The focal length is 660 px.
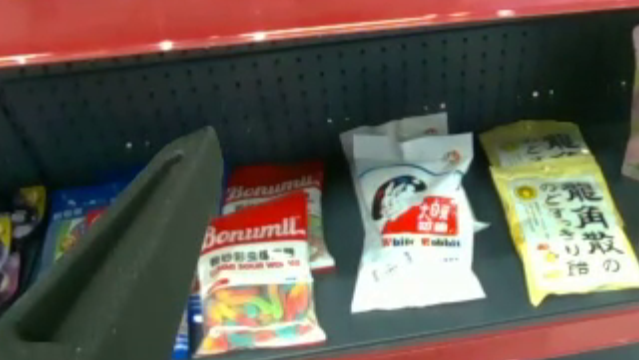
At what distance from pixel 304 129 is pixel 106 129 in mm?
242

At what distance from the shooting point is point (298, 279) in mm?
720

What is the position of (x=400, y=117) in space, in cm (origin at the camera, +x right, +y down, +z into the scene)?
(10.9, -8.4, 86.5)

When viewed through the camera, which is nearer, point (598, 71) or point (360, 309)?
point (360, 309)

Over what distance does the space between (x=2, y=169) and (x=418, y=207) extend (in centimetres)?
52.8

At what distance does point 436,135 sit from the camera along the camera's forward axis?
0.827 m

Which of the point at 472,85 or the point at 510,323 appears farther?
the point at 472,85

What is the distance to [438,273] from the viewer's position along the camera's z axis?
0.705 metres

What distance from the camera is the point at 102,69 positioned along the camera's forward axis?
2.629 ft

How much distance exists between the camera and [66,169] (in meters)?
0.892

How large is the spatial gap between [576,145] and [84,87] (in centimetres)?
61.8

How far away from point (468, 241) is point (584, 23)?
32.5cm

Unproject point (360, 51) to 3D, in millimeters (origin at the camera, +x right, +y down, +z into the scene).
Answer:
(52, -158, 799)

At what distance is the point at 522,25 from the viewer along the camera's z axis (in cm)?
79.4

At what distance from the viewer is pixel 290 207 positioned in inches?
30.70

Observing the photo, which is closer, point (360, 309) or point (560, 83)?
point (360, 309)

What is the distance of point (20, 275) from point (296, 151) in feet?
1.153

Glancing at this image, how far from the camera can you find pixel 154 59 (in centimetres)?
79.7

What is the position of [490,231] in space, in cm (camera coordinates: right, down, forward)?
(20.5, 6.1, 76.2)

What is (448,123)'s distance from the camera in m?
0.874

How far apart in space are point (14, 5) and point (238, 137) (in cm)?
50.7
